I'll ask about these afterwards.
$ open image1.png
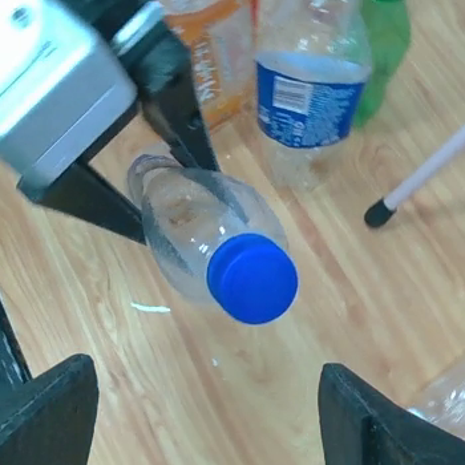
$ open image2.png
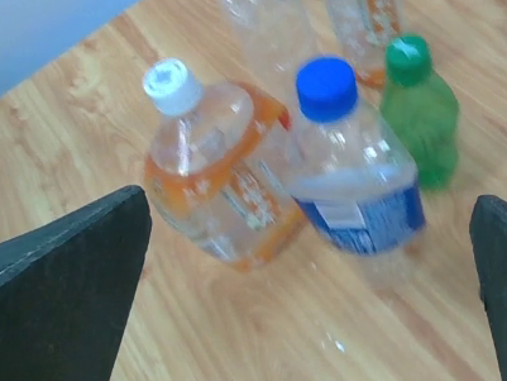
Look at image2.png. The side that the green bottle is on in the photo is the right.
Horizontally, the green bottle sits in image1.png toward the right.
